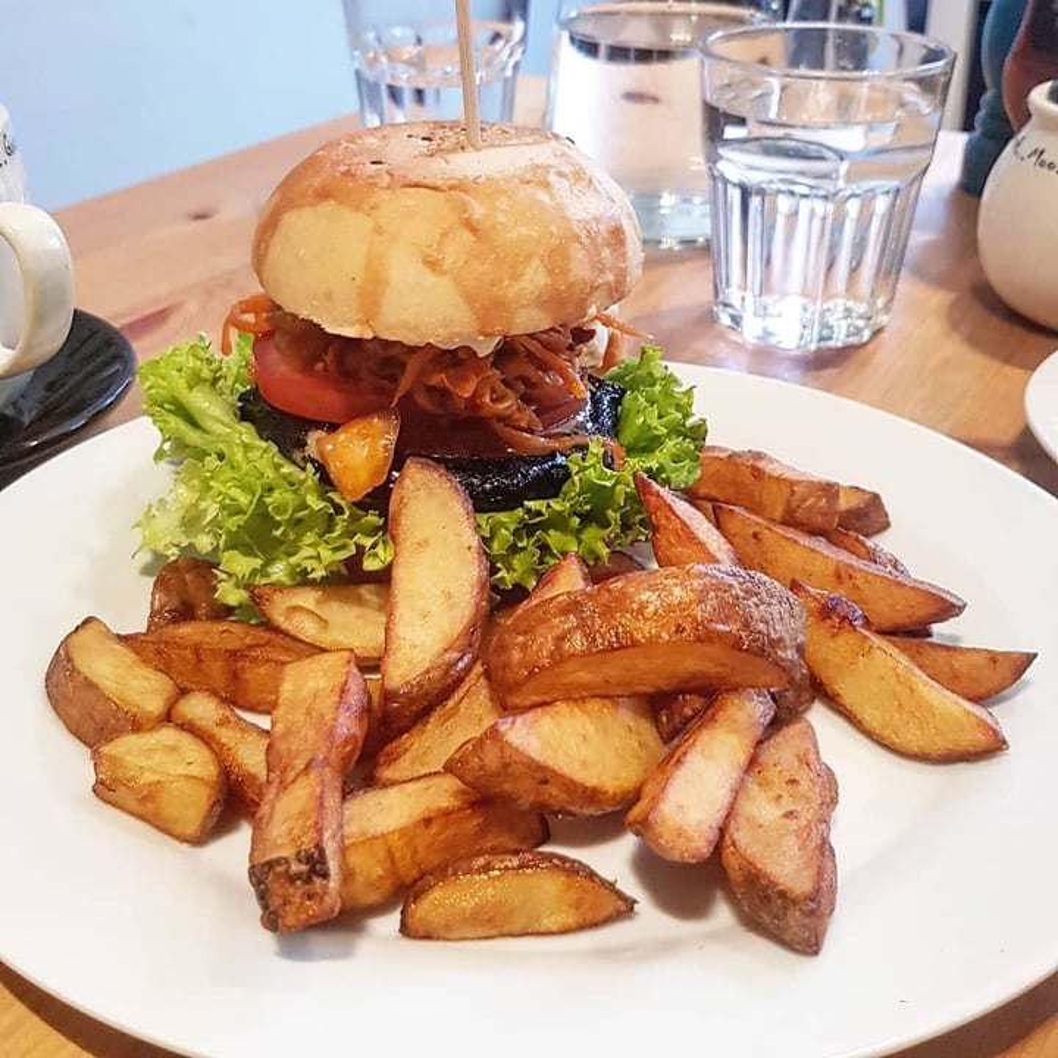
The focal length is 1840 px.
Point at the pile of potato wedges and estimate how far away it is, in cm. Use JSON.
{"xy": [538, 710], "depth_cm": 39.2}
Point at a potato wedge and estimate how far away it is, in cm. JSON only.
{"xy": [650, 638], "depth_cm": 39.4}
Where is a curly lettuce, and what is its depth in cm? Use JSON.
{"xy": [337, 531], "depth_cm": 47.2}
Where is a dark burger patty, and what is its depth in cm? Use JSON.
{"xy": [466, 470], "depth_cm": 48.0}
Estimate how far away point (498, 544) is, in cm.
47.2
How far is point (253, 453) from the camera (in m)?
0.488
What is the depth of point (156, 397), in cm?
50.8
